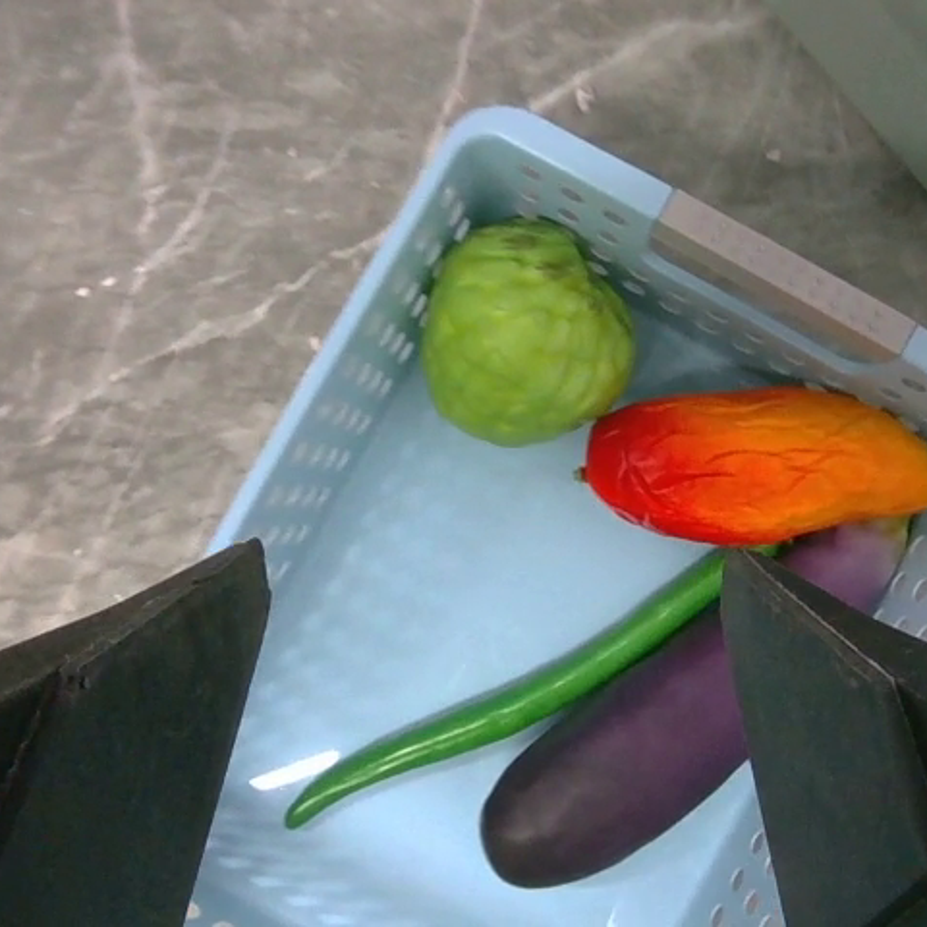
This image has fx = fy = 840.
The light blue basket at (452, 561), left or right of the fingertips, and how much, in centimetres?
left 2.3

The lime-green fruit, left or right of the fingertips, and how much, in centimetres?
right 0.5

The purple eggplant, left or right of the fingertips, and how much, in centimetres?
right 4.1

